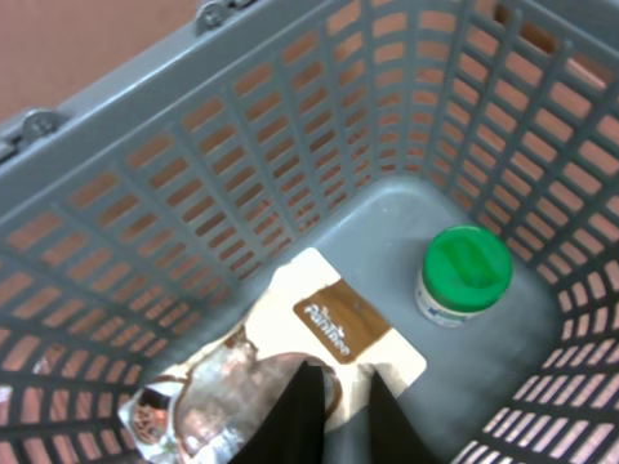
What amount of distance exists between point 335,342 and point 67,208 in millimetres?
240

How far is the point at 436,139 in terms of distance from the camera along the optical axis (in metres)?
0.370

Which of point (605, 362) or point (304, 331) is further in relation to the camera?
point (304, 331)

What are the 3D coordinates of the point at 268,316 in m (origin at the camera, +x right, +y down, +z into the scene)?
(-0.037, 0.078, 0.393)

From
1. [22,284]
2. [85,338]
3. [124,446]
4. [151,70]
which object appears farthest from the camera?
[124,446]

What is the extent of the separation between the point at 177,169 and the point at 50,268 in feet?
0.297

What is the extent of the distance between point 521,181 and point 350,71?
0.513ft

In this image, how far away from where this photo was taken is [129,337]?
343 millimetres

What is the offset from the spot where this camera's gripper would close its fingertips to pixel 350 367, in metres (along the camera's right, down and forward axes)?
(0.030, 0.086, 0.273)

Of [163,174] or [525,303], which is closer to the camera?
[163,174]

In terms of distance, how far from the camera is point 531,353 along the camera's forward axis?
35.0cm

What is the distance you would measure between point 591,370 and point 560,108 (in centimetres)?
16.9

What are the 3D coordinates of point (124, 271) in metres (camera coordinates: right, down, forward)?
(-0.124, 0.027, 0.292)

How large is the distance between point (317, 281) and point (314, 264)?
1.8 centimetres

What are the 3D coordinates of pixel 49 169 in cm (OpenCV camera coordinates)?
(-12.4, -3.0, 20.9)

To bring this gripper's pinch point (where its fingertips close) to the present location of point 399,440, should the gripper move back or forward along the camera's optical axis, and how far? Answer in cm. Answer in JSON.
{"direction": "back", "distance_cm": 3.0}

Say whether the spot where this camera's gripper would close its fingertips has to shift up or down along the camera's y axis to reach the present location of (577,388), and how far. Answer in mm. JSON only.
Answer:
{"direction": "down", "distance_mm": 65}

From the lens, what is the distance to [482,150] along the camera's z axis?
1.087 feet

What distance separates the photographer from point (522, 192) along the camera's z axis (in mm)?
321

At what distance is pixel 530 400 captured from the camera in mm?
296

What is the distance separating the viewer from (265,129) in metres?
0.285

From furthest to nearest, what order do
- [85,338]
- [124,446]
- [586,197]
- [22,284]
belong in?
[124,446] → [85,338] → [586,197] → [22,284]

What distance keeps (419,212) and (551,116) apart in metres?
0.181

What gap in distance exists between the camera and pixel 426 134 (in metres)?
0.372

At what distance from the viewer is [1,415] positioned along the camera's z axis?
25.8cm

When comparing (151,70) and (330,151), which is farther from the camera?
(330,151)

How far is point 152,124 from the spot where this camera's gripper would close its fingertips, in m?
0.185
